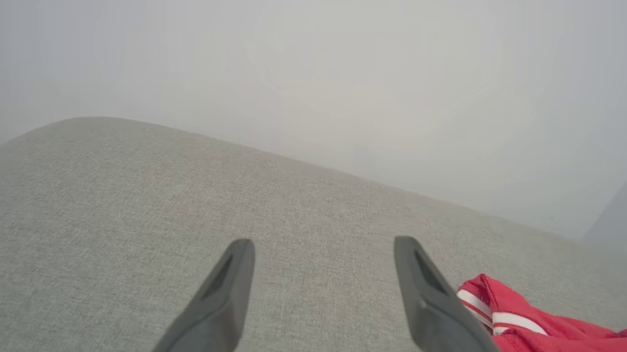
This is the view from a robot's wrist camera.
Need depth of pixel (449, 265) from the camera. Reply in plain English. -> The depth is 11.6 inches.
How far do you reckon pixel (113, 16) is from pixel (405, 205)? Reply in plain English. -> Roughly 22.1 inches.
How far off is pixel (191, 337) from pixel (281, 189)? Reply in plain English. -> It's about 11.0 inches.
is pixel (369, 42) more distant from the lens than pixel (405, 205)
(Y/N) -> Y.
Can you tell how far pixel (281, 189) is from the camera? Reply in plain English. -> 13.7 inches or so.
